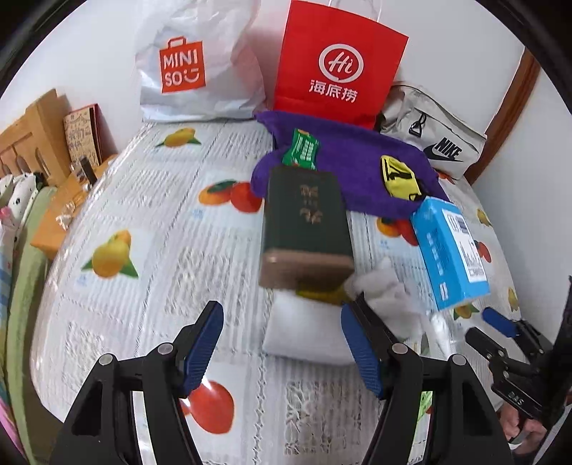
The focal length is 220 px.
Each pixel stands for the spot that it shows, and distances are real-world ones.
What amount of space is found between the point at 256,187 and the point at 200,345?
22.0cm

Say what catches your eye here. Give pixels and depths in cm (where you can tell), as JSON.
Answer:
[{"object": "dark green box", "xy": [304, 221], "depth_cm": 19.0}, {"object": "book", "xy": [84, 132]}, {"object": "red paper bag", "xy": [336, 67], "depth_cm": 29.9}, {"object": "green packet", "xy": [300, 152], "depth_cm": 32.4}, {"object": "purple towel", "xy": [358, 167], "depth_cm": 35.1}, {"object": "yellow pouch", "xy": [398, 176], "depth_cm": 32.9}]

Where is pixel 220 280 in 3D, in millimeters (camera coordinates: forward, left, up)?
(213, 62, -32)

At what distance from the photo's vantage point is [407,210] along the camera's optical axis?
0.289 metres

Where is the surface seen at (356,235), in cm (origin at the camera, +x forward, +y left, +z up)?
(27.6, -9.6, 1.7)

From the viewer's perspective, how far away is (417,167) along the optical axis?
0.381m

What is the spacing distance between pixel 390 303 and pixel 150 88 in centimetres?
49.0

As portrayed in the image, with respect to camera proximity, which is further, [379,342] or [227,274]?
[227,274]

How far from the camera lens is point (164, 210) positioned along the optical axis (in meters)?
0.243

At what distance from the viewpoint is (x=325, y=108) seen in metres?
0.381

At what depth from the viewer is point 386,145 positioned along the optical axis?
402 mm

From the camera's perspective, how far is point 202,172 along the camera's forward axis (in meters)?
0.287

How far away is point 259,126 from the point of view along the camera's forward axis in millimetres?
375

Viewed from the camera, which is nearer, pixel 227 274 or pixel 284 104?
pixel 227 274

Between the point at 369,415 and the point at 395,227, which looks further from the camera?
the point at 395,227

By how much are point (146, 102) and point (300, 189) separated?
38.0 centimetres

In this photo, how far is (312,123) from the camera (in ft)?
1.204

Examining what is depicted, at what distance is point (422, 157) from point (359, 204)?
0.271 meters
